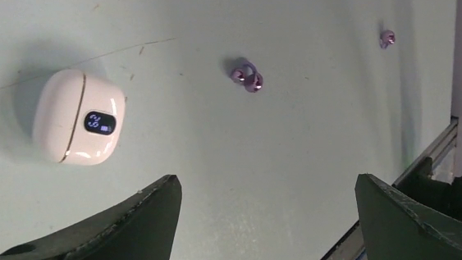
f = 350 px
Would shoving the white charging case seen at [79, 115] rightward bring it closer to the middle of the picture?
yes
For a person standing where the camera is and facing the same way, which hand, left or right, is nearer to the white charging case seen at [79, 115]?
left
